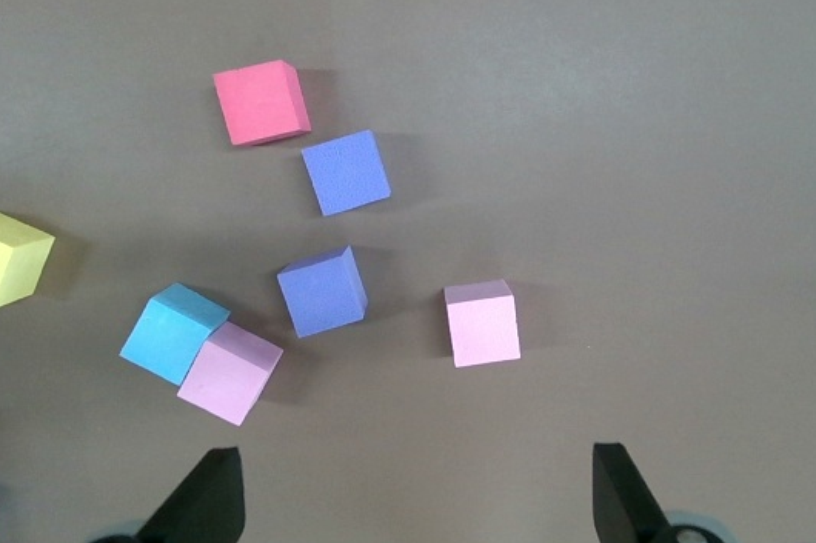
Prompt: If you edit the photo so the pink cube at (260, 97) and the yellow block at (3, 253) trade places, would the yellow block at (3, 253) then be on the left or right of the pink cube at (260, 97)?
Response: Right

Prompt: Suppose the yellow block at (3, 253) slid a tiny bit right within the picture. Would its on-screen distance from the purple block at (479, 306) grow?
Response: No

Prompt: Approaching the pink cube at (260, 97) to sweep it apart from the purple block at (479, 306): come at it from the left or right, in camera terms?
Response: Right

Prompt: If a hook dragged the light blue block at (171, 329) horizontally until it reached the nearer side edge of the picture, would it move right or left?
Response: Left

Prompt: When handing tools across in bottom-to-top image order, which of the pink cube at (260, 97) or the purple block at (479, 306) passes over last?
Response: The pink cube

